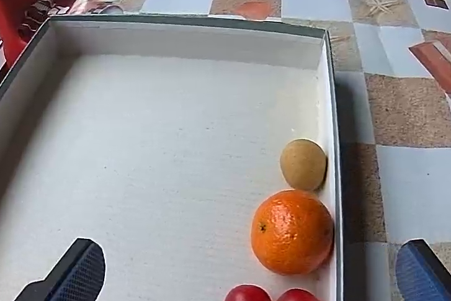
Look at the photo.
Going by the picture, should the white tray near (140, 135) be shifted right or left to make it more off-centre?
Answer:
left
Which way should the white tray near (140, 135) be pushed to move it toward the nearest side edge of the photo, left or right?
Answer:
left
